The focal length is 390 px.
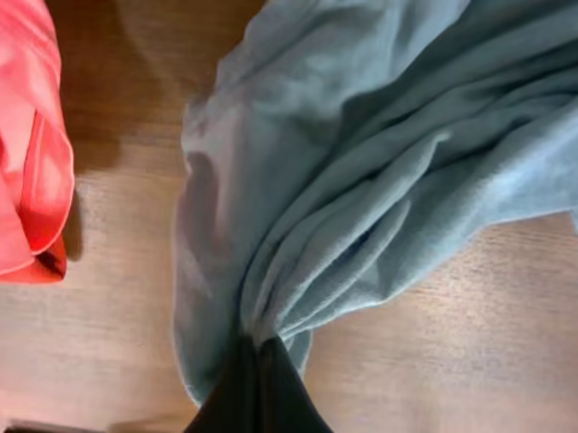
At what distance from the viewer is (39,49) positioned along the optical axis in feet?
0.445

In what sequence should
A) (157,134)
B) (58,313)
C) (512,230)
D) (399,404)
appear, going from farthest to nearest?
(399,404), (58,313), (512,230), (157,134)

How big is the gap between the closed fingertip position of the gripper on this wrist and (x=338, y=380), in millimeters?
212

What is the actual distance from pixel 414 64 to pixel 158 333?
0.226 m

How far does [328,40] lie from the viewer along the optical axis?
144 mm

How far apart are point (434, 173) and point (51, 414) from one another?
379 mm

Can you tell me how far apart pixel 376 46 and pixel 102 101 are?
0.395 ft

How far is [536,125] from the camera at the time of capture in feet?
0.523

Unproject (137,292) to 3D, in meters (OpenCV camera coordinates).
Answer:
(-0.096, 0.049, 0.242)

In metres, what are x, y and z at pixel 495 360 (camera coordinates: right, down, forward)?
(0.135, 0.094, 0.263)

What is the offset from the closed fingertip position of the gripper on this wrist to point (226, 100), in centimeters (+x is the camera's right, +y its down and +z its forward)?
(-1.8, -8.2, 6.5)

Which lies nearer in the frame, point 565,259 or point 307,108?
point 307,108

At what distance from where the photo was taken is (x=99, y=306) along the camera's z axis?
0.251 meters

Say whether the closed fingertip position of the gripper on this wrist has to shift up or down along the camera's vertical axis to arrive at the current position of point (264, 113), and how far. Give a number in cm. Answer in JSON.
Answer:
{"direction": "up", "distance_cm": 7.4}

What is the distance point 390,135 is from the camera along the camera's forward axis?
16.2 cm

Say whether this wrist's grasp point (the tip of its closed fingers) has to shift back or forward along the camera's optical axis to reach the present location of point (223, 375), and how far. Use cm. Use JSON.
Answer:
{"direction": "back", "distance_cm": 2.3}

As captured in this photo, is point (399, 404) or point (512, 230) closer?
point (512, 230)

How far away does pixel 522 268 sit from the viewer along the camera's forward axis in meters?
0.219

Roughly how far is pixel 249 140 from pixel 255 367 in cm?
9.8

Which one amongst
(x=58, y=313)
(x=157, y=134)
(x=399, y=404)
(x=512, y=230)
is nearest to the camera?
(x=157, y=134)

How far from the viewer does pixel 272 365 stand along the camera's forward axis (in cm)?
7.6

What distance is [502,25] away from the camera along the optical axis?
15.1cm

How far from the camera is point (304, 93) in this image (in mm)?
152

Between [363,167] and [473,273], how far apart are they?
107 mm

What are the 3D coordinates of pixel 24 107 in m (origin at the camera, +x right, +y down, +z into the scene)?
(-0.107, -0.044, 0.151)

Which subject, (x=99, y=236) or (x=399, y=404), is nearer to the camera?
(x=99, y=236)

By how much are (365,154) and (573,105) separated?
0.263ft
